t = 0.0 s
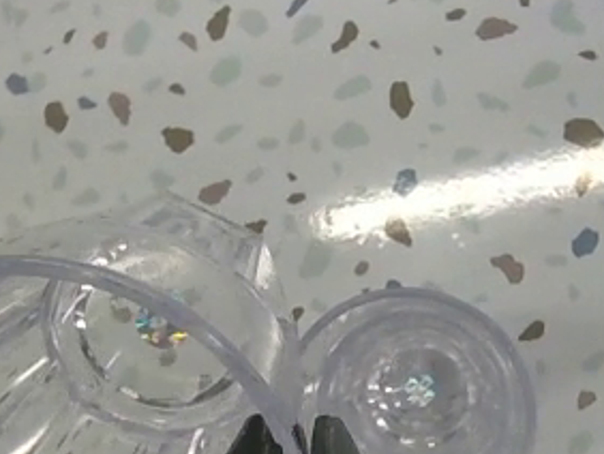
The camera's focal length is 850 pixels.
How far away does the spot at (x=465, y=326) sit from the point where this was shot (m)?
roughly 0.447m
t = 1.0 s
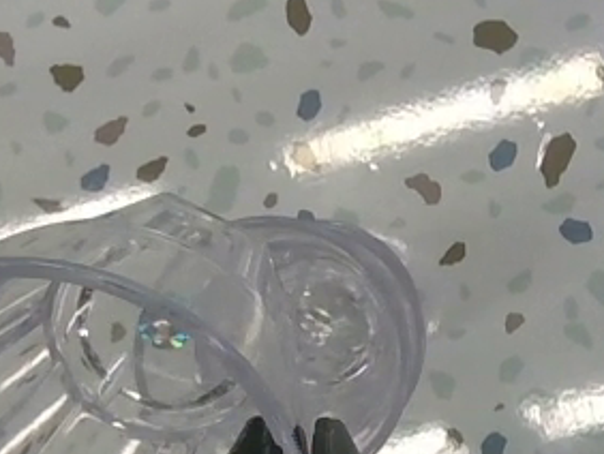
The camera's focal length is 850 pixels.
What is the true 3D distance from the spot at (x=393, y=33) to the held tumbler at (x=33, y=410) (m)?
roughly 0.299m
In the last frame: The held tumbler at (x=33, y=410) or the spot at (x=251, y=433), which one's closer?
the spot at (x=251, y=433)
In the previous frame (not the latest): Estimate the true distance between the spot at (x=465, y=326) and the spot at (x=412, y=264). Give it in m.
roughly 0.044m
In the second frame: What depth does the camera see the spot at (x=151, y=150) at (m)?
roughly 0.454m
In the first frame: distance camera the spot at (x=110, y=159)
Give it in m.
roughly 0.501m
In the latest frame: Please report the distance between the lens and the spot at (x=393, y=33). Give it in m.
roughly 0.434m
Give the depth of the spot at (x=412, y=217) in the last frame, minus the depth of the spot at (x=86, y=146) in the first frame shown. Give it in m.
-0.077m
